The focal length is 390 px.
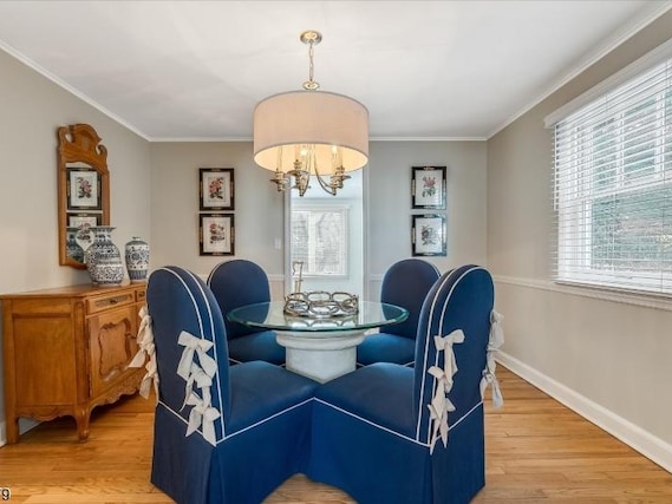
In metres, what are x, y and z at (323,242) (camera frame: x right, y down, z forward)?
(-0.22, -0.16, 6.45)

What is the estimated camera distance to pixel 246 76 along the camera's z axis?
102 inches

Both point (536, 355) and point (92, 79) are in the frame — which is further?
point (536, 355)

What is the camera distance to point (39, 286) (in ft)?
7.80

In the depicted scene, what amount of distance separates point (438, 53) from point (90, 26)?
1941 millimetres

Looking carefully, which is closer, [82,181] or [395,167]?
[82,181]

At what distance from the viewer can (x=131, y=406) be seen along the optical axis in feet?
8.70

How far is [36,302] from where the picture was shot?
207 centimetres

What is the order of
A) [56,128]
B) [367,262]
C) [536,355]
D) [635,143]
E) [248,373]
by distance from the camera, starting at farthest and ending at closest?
[367,262], [536,355], [56,128], [635,143], [248,373]

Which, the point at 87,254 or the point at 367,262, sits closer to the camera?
the point at 87,254

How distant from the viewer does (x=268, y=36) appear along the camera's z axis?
212 cm

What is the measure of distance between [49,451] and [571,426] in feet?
9.81

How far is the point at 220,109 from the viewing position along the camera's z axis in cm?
316

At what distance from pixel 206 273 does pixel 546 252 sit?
3122 mm

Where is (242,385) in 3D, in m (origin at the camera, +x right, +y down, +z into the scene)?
(-0.40, 0.57, 1.64)

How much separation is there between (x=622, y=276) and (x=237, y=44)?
8.46 feet

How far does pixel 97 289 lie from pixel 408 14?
2368 mm

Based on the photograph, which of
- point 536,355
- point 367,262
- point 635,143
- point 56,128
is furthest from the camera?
point 367,262

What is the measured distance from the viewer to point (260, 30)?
2061 millimetres

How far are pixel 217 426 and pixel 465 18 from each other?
2.23 m

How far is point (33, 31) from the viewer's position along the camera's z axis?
2021mm

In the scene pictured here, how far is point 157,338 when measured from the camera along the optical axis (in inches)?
60.9

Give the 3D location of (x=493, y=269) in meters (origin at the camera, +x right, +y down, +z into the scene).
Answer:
(1.58, 0.18, 3.95)
